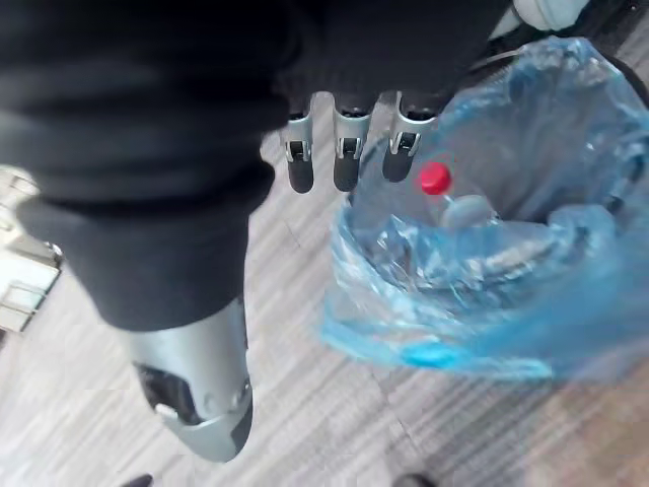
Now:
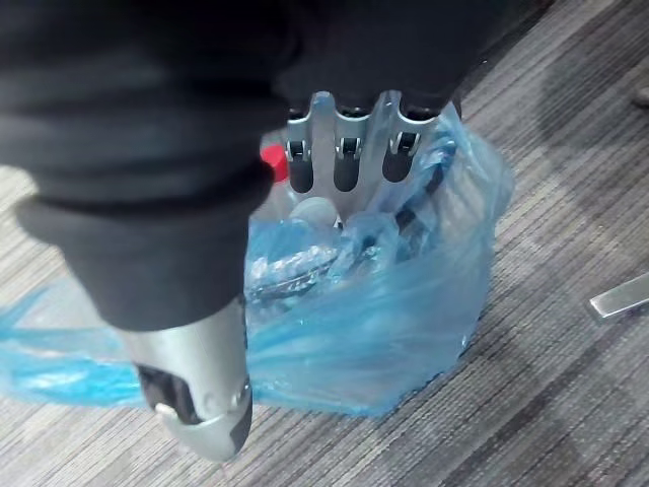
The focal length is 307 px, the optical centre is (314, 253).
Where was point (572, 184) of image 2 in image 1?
out of view
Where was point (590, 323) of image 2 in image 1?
out of view
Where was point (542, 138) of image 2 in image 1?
out of view
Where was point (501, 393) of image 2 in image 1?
out of view
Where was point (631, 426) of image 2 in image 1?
out of view
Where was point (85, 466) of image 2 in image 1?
[295, 429]
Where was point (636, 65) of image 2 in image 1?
out of view
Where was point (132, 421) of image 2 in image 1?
[324, 395]
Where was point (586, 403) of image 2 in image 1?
out of view
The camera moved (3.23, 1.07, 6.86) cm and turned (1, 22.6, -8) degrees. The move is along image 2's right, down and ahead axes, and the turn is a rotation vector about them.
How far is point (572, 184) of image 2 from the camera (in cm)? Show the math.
In image 1: out of view, so can't triangulate
Depth: about 39.2 cm
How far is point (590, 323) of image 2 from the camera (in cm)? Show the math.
In image 1: out of view, so can't triangulate
Depth: about 31.3 cm
